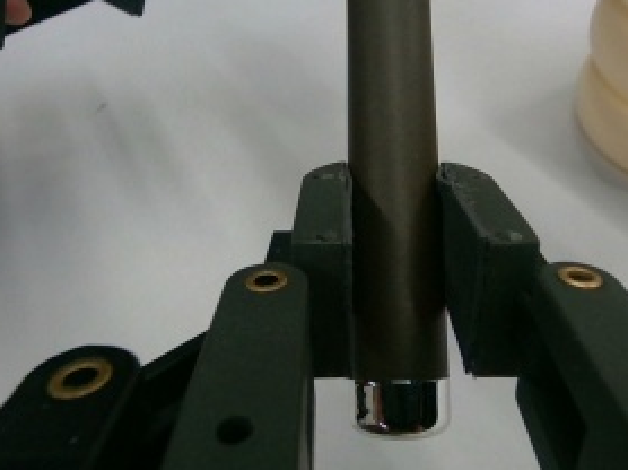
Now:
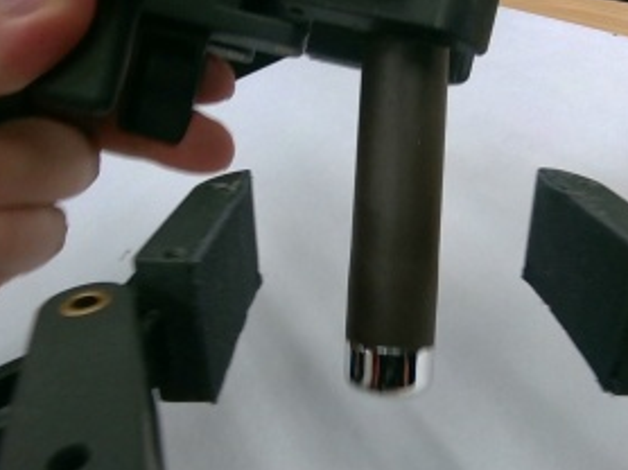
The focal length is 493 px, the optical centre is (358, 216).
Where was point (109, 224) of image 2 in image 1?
[85, 87]
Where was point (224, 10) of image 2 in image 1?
out of view
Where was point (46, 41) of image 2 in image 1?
out of view
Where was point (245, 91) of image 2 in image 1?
out of view
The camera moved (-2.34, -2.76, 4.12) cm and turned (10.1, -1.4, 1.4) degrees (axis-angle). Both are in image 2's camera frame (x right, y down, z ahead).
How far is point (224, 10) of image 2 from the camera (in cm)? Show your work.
In image 1: out of view, so can't triangulate
Depth by eye ≈ 12.3 cm
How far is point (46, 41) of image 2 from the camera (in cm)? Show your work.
In image 1: out of view, so can't triangulate
Depth by eye ≈ 9.0 cm
